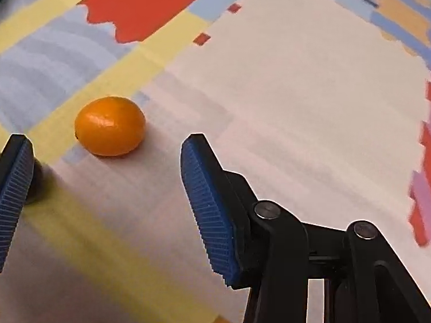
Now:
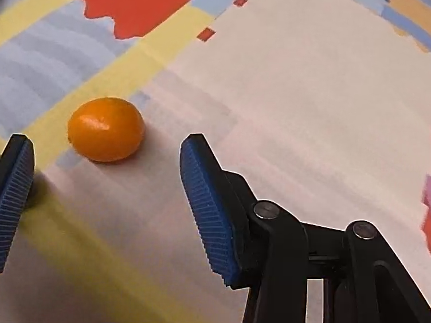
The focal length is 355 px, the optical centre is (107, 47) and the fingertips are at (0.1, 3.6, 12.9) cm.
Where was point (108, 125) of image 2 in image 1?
[112, 121]
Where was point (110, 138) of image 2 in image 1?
[114, 134]
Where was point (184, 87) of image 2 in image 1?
[182, 89]
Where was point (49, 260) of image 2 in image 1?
[56, 250]
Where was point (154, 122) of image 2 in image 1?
[154, 122]
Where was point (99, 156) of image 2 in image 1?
[103, 151]
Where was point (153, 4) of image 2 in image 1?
[152, 11]
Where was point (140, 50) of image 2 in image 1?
[139, 53]
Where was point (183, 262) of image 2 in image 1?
[183, 250]
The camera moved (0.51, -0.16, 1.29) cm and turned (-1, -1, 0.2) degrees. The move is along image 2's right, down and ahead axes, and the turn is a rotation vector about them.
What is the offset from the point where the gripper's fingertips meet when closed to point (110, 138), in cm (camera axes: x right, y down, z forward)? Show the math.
In image 1: (114, 134)
Lens distortion: small
Corrected for the turn = (114, 134) rotated by (1, 1, -0.2) degrees = (120, 127)
Disparity in y = 127 − 138 = -11 px
Pixels from centre = 127 − 47 = 80 px
Depth = (focal length × move down − pixels from centre × move ahead) ÷ disparity = (355 × (-0.16) − 80 × 1.29) ÷ (-11) = (-56.8 − 103.2) ÷ (-11) = -160 ÷ (-11) = 14.5 cm
Right of the camera = (x − centre x) × depth ÷ focal length = (110 − 107) × 14.5 ÷ 355 = 0.1 cm
Down from the camera = (y − centre y) × depth ÷ focal length = (138 − 47) × 14.5 ÷ 355 = 3.7 cm
Offset = (right, down, depth) − fingertips = (0.1, 3.7, 14.5) − (0.1, 3.6, 12.9) = (0.0, 0.1, 1.6) cm
Would the fingertips close on that exact spot? maybe
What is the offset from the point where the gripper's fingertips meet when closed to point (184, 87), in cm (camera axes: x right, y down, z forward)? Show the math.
In image 1: (182, 89)
Lens distortion: small
Corrected for the turn = (182, 89) rotated by (1, 1, -0.2) degrees = (188, 83)
Disparity in x = 188 − 184 = 4 px, too small to triangulate
Depth ≈ 19.7 cm
Right of the camera ≈ 4.4 cm
Down from the camera ≈ 2.3 cm
Offset = (right, down, depth) − fingertips = (4.4, 2.3, 19.7) − (0.1, 3.6, 12.9) = (4.3, -1.3, 6.8) cm
Would the fingertips close on that exact spot? no
